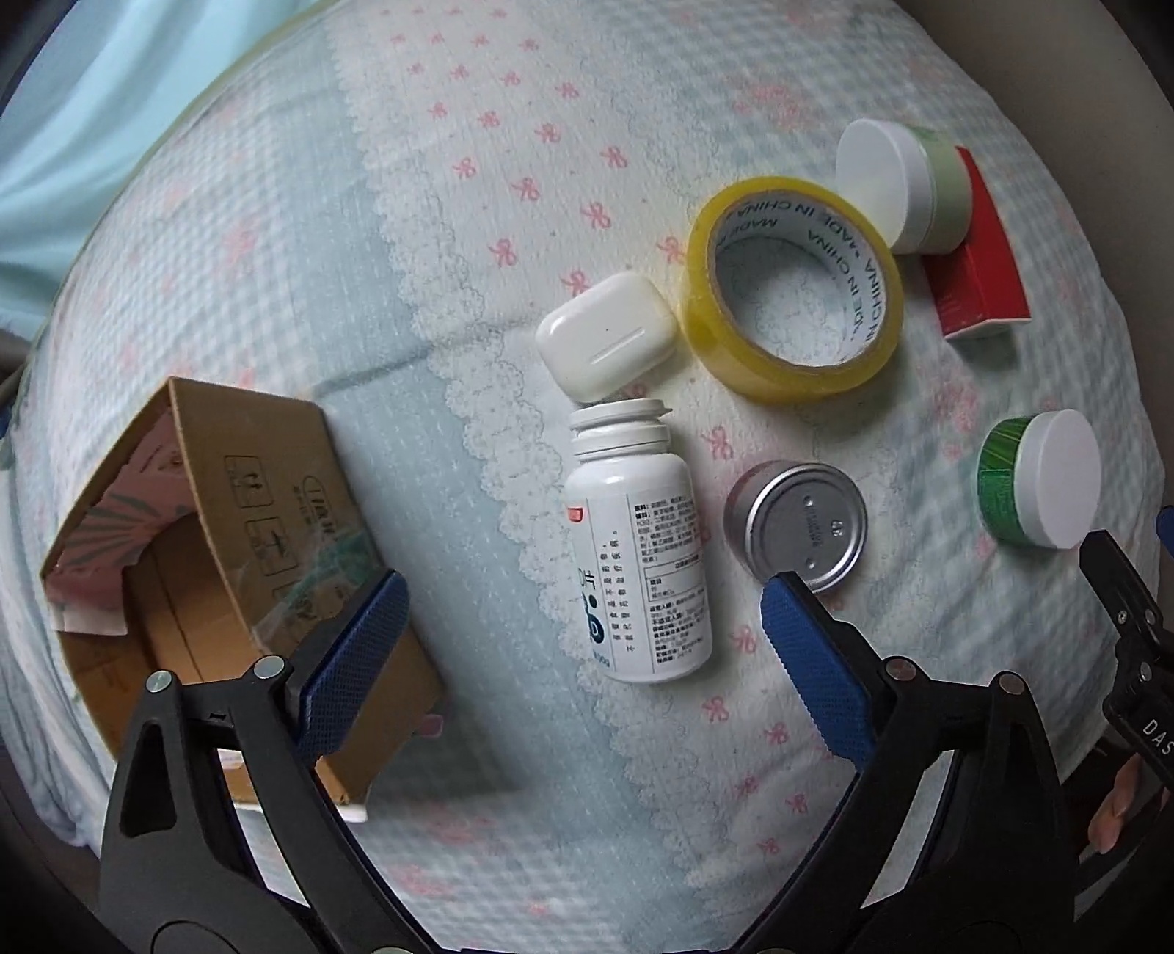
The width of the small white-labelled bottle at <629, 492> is 5 cm.
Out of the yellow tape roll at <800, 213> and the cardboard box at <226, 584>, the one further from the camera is the yellow tape roll.
